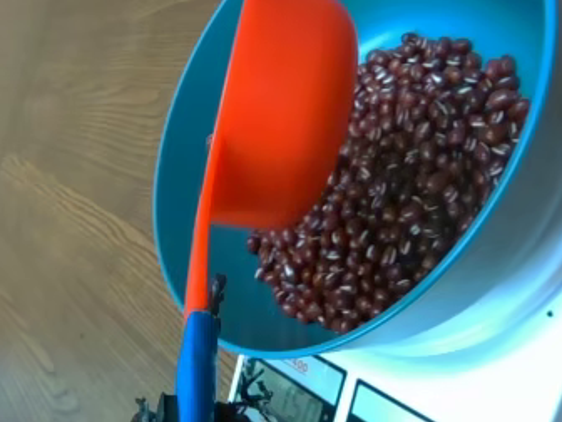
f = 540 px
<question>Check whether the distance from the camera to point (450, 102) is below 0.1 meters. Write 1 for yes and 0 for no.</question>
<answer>0</answer>
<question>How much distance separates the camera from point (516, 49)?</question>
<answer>I'd say 20.6 centimeters.</answer>
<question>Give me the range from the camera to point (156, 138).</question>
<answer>It's 47.6 centimeters away.</answer>
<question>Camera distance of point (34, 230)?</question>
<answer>63.8 centimeters.</answer>
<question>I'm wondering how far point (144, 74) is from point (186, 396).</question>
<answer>roughly 49.5 centimeters</answer>
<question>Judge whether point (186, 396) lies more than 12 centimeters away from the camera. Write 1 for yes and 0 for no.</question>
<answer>0</answer>
